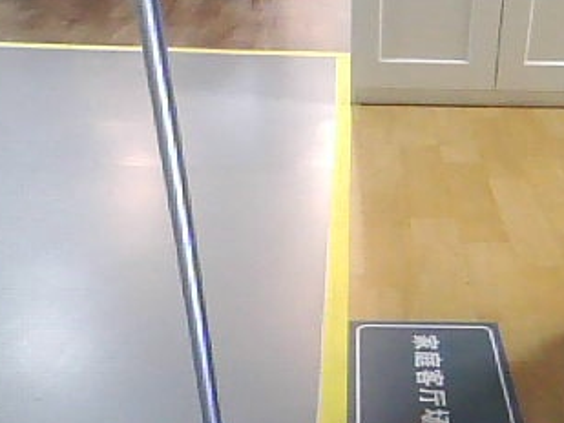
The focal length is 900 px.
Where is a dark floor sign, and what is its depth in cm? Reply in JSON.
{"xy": [433, 374], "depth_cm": 169.1}
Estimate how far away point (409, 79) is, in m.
3.010
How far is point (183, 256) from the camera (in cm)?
102.8
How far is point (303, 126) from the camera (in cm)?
283.2
